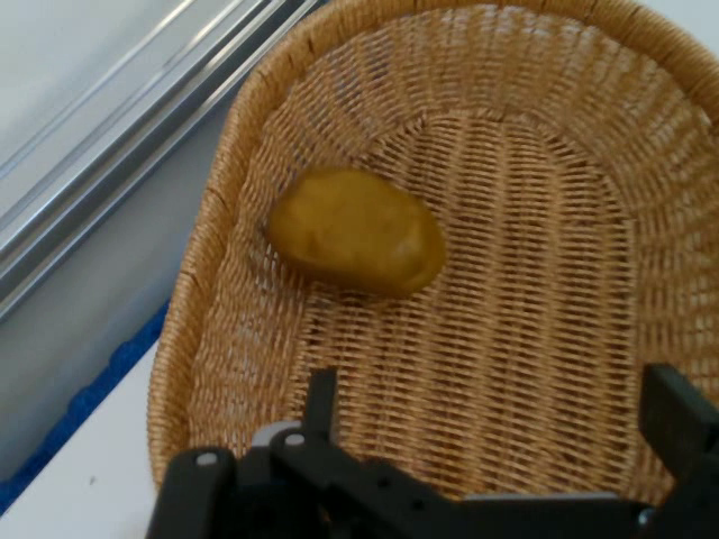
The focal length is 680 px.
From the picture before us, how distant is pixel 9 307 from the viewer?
0.452 meters

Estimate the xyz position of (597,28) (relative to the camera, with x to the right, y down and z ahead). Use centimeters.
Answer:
(12.8, -13.0, 37.0)

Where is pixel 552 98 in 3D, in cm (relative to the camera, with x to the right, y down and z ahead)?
(11.2, -10.0, 39.9)

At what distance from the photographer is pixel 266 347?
0.345m

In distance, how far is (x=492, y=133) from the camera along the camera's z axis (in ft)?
1.327

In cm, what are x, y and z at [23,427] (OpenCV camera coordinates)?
(-29.3, 13.8, 59.8)

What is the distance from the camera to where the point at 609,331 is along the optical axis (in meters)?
0.347

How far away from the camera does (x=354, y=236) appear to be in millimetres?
325

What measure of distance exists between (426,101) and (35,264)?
279 mm

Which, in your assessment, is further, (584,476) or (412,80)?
(412,80)

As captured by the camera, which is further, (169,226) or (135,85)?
(169,226)

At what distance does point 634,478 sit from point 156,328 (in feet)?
1.456

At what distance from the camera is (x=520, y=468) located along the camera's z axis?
32.4 cm

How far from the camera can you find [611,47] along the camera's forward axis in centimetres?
37.1

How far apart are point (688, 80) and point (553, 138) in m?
0.077

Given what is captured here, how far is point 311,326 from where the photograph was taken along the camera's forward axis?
0.358 m

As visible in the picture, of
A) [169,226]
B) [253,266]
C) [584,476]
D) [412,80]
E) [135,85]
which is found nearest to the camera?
[584,476]

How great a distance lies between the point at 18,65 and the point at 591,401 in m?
0.417

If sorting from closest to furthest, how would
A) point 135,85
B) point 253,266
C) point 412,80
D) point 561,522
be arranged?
point 561,522 < point 253,266 < point 412,80 < point 135,85

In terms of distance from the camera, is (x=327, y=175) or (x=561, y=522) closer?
(x=561, y=522)

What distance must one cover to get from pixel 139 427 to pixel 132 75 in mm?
254

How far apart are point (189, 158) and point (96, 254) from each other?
0.347 feet

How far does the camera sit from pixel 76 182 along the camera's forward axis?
1.482ft
